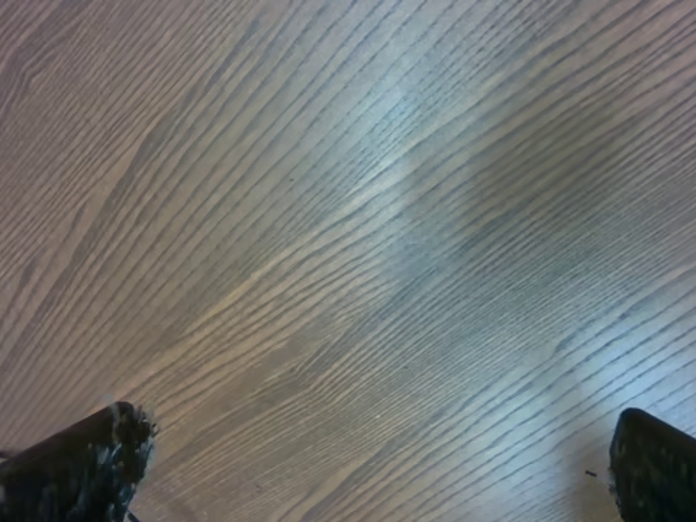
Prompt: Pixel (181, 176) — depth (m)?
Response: 0.337 metres

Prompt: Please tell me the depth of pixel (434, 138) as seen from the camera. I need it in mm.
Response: 288 millimetres

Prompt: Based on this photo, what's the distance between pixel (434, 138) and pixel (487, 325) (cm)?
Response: 13.0 centimetres

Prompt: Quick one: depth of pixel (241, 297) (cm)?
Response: 35.4 centimetres

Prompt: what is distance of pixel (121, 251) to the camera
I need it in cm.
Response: 36.8 centimetres

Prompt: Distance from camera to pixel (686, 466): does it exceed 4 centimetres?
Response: Yes

